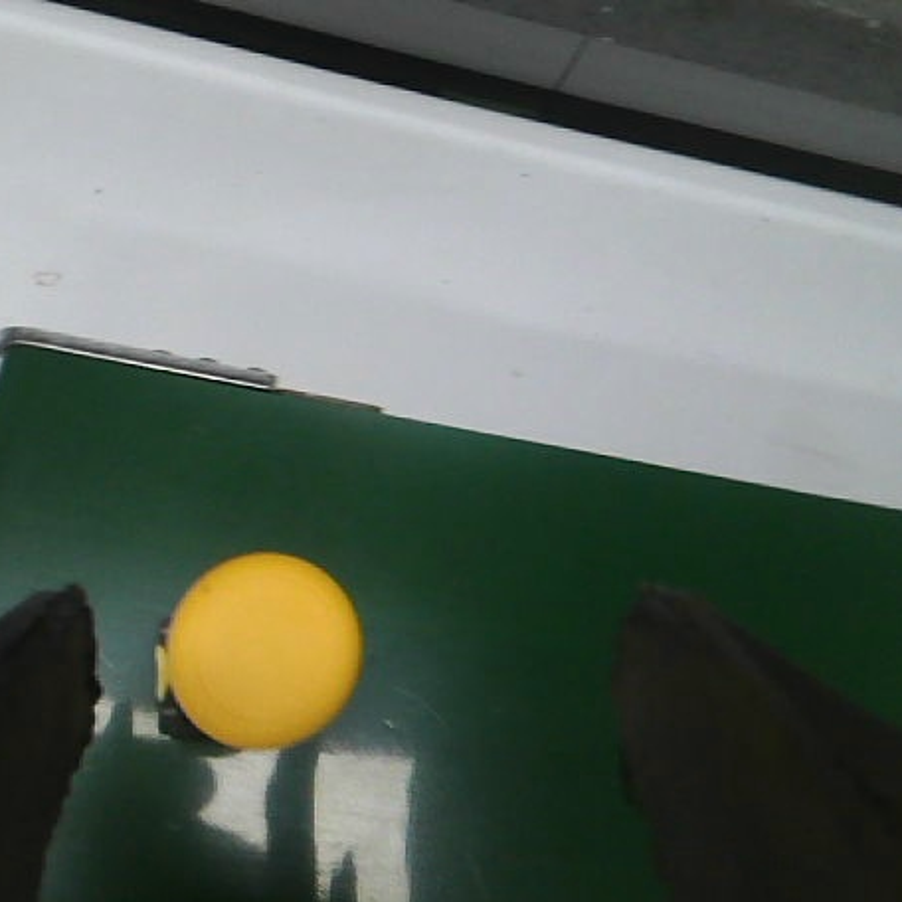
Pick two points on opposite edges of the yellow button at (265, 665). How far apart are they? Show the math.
Actual size ≈ 3.7 cm
Edge pixels: (265, 552), (265, 746)
Apparent size = 746 - 552 = 194 px
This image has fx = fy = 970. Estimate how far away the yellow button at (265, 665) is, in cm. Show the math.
Distance from the camera = focal length * actual size / apparent size = 970 * 3.7 / 194 = 18.5 cm
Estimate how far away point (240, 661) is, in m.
0.177
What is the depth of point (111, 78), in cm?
38.0
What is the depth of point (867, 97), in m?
0.368
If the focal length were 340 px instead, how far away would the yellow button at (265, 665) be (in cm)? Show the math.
Distance from the camera = focal length * actual size / apparent size = 340 * 3.7 / 194 = 6.5 cm
